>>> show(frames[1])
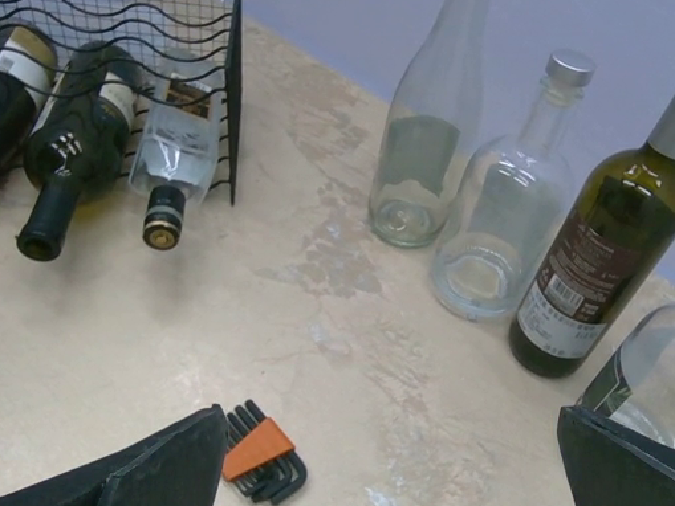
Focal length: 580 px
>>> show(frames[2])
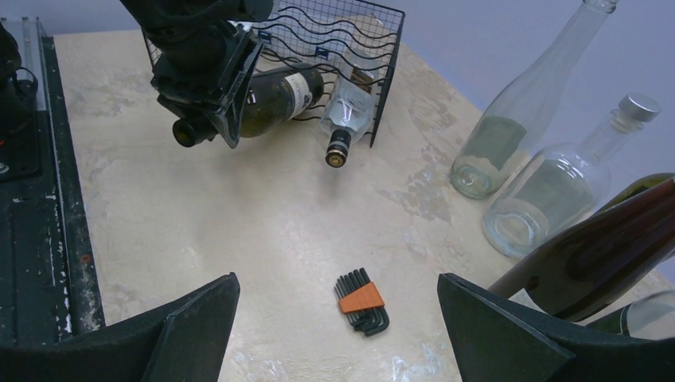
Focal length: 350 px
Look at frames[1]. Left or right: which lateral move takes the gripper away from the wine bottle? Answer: left
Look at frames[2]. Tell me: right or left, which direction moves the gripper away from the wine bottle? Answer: left
